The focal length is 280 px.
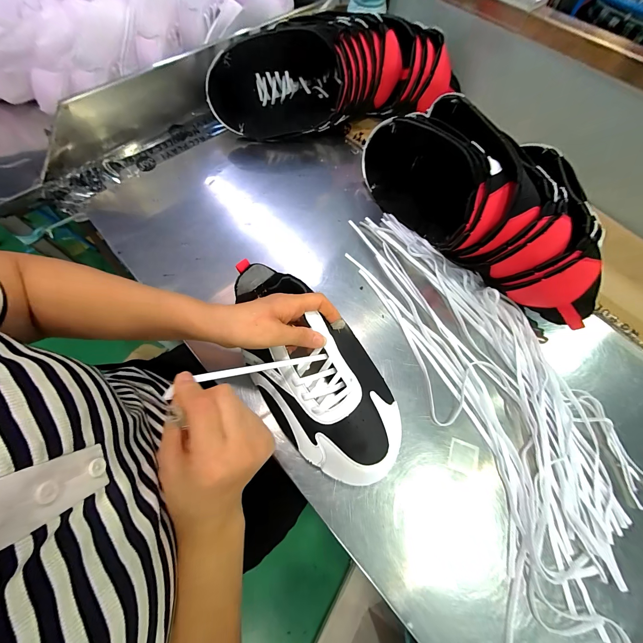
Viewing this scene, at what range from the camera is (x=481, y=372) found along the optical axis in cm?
38.2

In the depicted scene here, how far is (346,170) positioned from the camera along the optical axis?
54.8cm

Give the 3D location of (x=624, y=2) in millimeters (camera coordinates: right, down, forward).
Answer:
(1254, -1318, 1141)

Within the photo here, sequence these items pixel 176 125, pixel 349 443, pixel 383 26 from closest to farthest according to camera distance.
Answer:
pixel 349 443 → pixel 383 26 → pixel 176 125

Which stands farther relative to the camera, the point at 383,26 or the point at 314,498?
the point at 383,26

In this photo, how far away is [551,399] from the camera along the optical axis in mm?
364

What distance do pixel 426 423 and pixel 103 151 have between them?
71.6 cm

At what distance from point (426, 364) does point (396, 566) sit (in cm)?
23.2

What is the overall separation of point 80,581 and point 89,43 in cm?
76.1

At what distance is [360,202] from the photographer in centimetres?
52.2

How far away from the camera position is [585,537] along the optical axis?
30.7 cm

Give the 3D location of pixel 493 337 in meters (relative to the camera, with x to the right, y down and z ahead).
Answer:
(0.252, 0.024, 0.403)

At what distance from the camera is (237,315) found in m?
0.270

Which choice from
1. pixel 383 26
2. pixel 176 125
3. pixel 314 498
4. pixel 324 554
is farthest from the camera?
pixel 324 554

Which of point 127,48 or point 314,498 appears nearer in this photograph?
point 314,498

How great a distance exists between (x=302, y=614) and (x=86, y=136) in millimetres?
1352

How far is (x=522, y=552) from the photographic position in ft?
1.001

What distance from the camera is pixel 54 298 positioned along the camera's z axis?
0.260 meters

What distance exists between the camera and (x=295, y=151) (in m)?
0.596

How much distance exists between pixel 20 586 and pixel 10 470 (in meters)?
0.054

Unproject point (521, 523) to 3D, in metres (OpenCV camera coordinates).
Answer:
(0.227, 0.230, 0.313)

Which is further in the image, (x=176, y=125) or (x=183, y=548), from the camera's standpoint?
(x=176, y=125)

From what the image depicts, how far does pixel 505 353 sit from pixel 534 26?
22.07 inches
